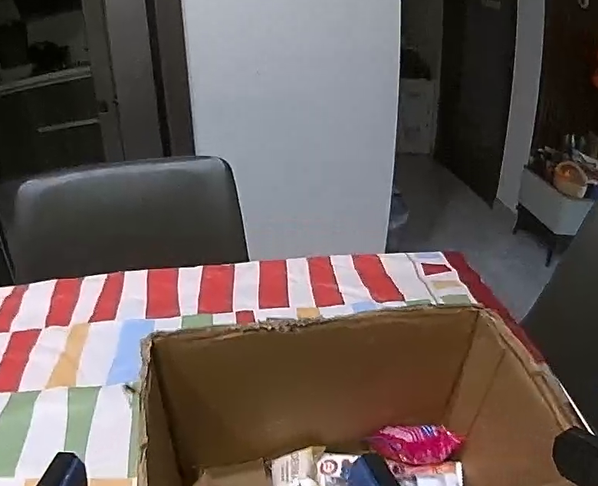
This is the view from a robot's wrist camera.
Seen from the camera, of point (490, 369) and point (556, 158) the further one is point (556, 158).
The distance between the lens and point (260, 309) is 0.544 meters.
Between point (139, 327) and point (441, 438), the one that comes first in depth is point (441, 438).
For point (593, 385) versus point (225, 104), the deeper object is point (225, 104).
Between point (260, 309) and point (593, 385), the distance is 0.593 meters.
